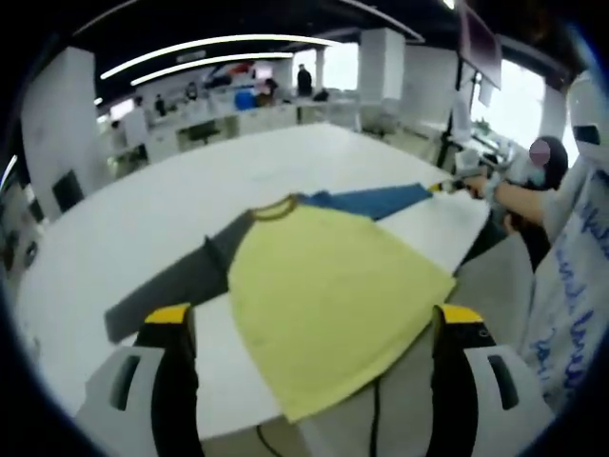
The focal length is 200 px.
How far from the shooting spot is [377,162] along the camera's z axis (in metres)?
0.765

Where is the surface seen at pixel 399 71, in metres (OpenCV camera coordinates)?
(1.903, -3.338, 3.232)

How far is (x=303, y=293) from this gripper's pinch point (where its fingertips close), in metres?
0.205

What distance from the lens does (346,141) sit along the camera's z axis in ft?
3.193

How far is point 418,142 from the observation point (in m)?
3.551

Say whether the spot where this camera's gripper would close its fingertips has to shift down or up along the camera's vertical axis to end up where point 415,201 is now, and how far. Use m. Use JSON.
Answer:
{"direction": "up", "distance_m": 0.116}

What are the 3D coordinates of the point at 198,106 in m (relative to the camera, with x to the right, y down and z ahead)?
(-1.301, -1.335, 1.751)

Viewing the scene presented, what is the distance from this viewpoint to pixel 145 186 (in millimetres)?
626

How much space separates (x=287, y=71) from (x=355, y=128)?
492.5 cm

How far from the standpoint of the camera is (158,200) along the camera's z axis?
538 millimetres

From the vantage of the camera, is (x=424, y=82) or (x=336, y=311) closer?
(x=336, y=311)

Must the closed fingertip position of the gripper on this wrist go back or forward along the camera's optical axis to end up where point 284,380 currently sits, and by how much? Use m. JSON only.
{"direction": "forward", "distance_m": 0.082}

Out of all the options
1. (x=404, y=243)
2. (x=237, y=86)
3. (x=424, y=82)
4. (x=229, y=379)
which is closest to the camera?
(x=229, y=379)

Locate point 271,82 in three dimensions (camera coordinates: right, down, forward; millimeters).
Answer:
(-934, -3210, 3734)

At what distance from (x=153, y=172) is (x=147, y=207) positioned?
35.3cm

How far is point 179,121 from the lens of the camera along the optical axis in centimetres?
198.1

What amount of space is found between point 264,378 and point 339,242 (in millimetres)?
292

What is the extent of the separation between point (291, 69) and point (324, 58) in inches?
51.71

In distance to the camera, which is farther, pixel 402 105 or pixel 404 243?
pixel 402 105

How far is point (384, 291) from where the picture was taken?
12.57 inches

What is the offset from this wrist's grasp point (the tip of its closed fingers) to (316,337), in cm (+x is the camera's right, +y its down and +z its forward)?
(0.8, 11.3, 13.5)

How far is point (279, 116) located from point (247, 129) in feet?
1.454

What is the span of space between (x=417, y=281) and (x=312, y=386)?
25.7 centimetres

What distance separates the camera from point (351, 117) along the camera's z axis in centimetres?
241.2

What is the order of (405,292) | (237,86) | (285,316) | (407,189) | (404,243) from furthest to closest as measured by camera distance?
1. (237,86)
2. (407,189)
3. (404,243)
4. (405,292)
5. (285,316)

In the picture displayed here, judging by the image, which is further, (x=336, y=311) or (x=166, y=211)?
(x=166, y=211)

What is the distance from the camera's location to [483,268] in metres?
0.311
